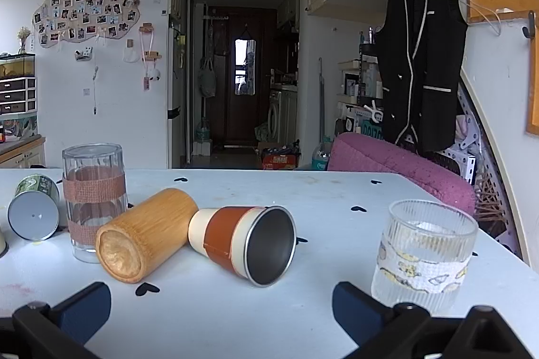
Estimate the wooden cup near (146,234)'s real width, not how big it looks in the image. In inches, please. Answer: approximately 2.6 inches
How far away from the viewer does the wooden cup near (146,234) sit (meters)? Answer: approximately 0.343 meters
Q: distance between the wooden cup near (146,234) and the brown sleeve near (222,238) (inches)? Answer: approximately 3.0 inches
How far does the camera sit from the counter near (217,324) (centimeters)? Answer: approximately 29.7 centimeters
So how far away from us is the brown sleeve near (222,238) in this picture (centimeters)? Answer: approximately 35.1 centimeters
